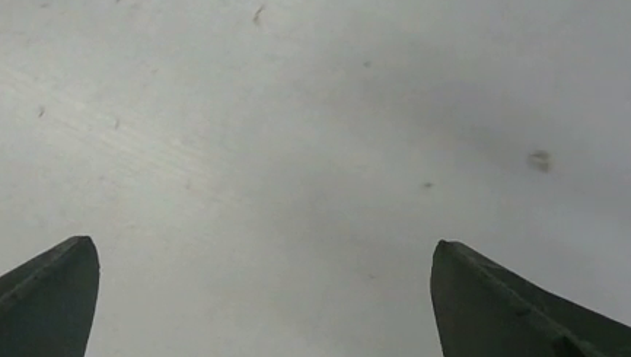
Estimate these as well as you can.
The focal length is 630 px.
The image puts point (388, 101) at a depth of 29.6 centimetres.
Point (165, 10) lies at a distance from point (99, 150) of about 7.6 centimetres.
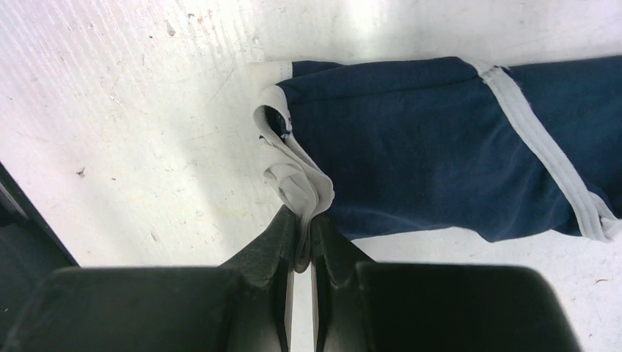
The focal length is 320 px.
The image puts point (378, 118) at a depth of 13.7 centimetres.
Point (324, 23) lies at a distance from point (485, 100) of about 7.5 centimetres.
